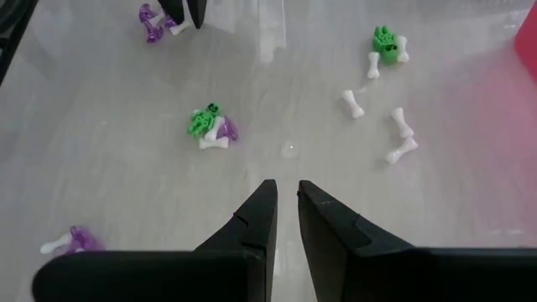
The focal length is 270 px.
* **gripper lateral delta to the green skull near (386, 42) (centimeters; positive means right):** 8.6
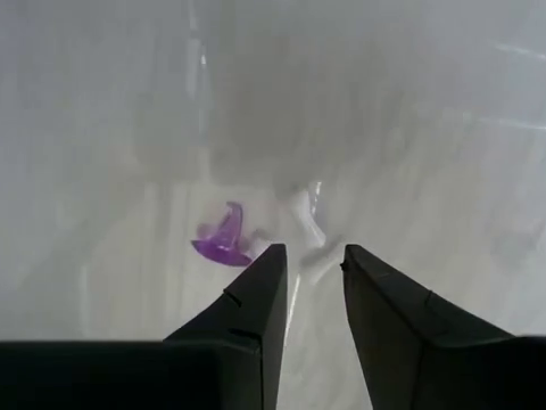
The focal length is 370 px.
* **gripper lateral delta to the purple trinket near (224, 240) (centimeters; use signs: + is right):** -3.6
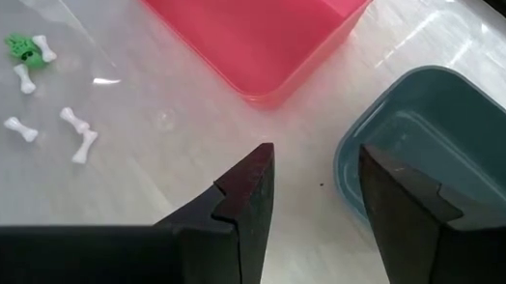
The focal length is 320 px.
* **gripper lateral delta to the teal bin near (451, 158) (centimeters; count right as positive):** 10.4
